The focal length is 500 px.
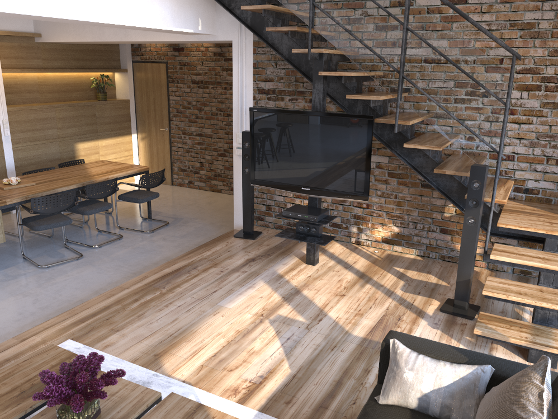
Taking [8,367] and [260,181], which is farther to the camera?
[260,181]

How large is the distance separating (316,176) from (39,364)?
2.73 m

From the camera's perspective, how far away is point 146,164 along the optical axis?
9070mm

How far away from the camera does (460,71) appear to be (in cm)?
372

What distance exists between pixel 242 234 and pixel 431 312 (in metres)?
2.46

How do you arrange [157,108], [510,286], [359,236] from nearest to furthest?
[510,286] < [359,236] < [157,108]

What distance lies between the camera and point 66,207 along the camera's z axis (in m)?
5.32

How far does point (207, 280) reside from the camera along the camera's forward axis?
4528 millimetres

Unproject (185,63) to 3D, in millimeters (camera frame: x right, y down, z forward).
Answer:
(-1525, -2390, 8146)

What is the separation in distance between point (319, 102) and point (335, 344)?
2.15 metres

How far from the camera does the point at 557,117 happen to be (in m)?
4.33

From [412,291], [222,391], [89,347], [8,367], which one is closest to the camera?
[8,367]

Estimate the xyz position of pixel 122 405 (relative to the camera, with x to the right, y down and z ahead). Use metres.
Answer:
(-0.73, 0.92, 2.31)

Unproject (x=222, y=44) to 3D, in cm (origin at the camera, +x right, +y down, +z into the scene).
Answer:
(-88, -256, 774)

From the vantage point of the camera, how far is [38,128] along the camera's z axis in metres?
7.26

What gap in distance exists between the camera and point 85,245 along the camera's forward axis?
5834mm

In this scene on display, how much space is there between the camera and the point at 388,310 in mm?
4028

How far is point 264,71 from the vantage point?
5.56m

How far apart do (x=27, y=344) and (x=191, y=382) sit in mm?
1276

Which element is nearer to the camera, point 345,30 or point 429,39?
point 429,39

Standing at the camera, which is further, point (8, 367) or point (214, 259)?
point (214, 259)

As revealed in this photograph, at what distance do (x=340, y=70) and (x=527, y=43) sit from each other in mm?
1730

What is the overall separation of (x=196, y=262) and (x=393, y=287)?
1.93 metres
